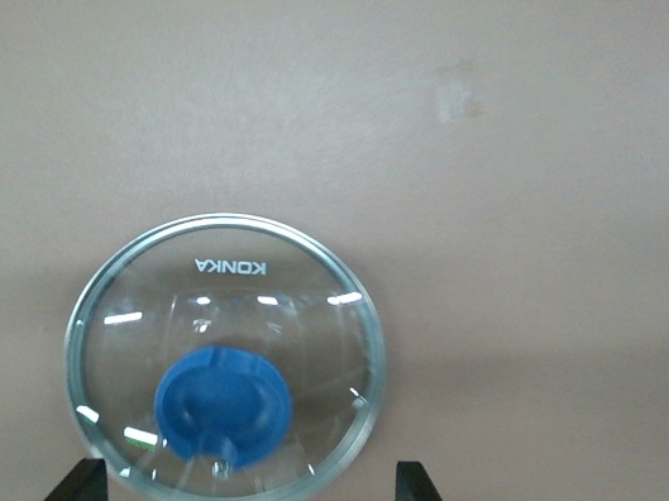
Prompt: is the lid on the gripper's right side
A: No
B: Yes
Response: A: No

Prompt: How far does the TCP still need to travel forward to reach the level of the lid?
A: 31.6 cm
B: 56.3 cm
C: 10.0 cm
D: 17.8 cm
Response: C: 10.0 cm

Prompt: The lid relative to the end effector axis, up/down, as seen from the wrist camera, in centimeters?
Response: up by 1.8 cm

